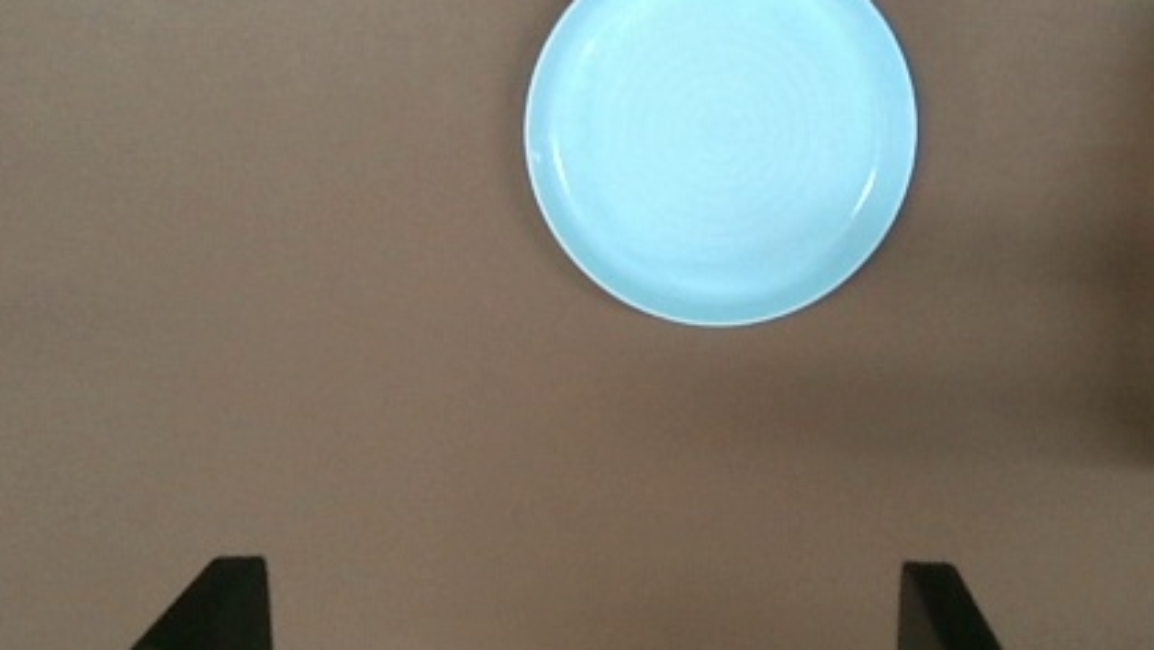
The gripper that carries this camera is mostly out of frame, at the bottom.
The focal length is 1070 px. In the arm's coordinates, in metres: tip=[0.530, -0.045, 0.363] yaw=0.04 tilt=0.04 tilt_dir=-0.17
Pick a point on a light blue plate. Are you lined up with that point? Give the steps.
Light blue plate: pixel (717, 108)
Where the gripper would land: (603, 278)
Offset right in the picture: about 0.057 m
Offset up in the picture: about 0.080 m
Picture right, in the arm's axes = (cos(yaw), sin(yaw)) = (cos(0.04), sin(0.04)) = (0.999, 0.040)
Picture up, in the arm's axes = (-sin(yaw), cos(yaw)) = (-0.040, 0.999)
Move = offset right * picture right + offset up * picture up = 0.057 * (0.999, 0.040) + 0.080 * (-0.040, 0.999) = (0.054, 0.082) m
Goal = tip + move = (0.530, -0.045) + (0.054, 0.082) = (0.584, 0.037) m
Length of the move = sqrt(0.054^2 + 0.082^2) = 0.098 m
Lined up (within 0.02 m)? 0.098 >= 0.02, so no
